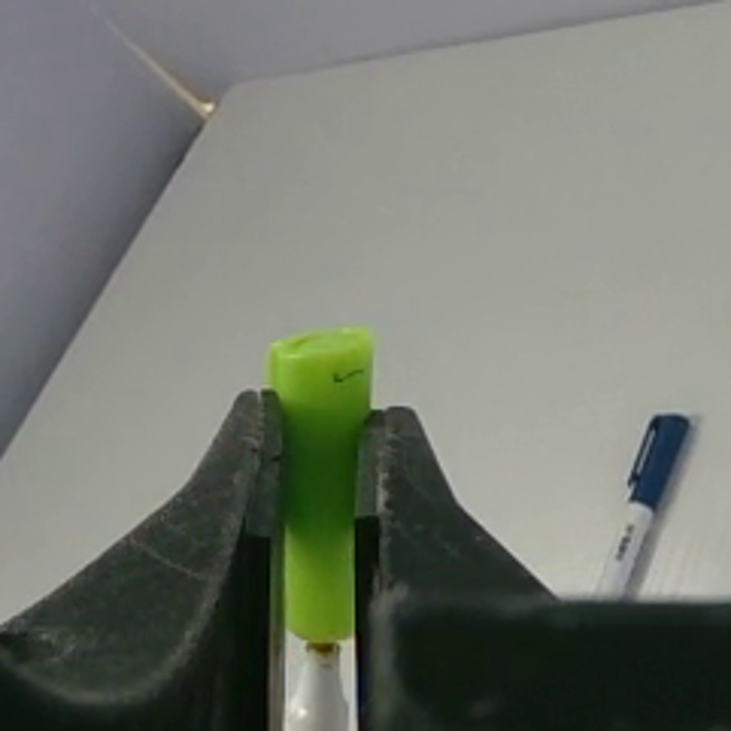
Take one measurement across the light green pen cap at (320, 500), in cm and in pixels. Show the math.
Real span: about 3.9 cm
Edges: (320, 332), (320, 641)
Span in pixels = 641 - 332 = 309 px
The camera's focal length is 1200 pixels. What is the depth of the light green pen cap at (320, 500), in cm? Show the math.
Depth = focal length * real span / span in pixels = 1200 * 3.9 / 309 = 15.1 cm
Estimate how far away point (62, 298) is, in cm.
87.8
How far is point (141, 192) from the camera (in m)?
0.926
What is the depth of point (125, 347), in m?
0.773
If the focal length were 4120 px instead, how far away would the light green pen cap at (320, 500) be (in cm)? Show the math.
Depth = focal length * real span / span in pixels = 4120 * 3.9 / 309 = 52.0 cm
